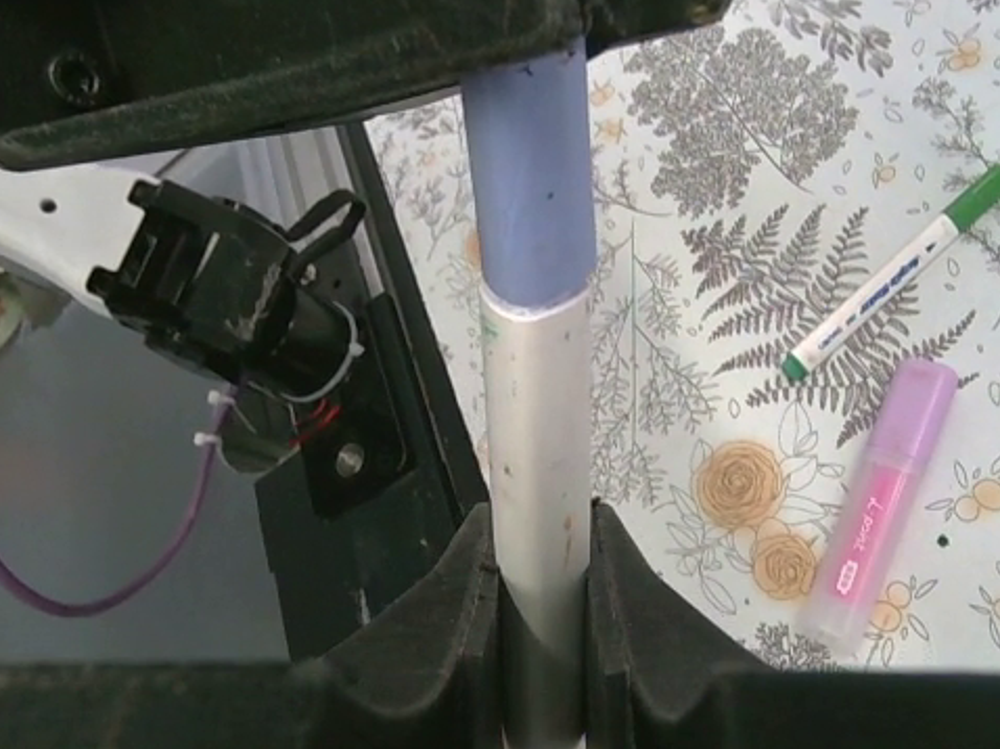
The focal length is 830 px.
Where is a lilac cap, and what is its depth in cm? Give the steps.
Location: (921, 390)
Edges: (893, 464), (932, 362)
Size in the image = √((932 − 893)² + (464 − 362)²) = 109 px
True size ≈ 4.3 cm
Depth = focal length × true size / size in the image = 830 × 4.3 / 109 = 32.7 cm
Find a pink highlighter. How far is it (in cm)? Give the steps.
Location: (906, 427)
Edges: (824, 643), (933, 362)
Size in the image = √((933 − 824)² + (643 − 362)²) = 301 px
True size ≈ 11.6 cm
Depth = focal length × true size / size in the image = 830 × 11.6 / 301 = 32.0 cm
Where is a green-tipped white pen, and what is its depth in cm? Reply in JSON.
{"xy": [990, 187], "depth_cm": 34.0}
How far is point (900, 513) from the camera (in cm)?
31.1
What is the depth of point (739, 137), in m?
0.42
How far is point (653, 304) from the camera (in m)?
0.41
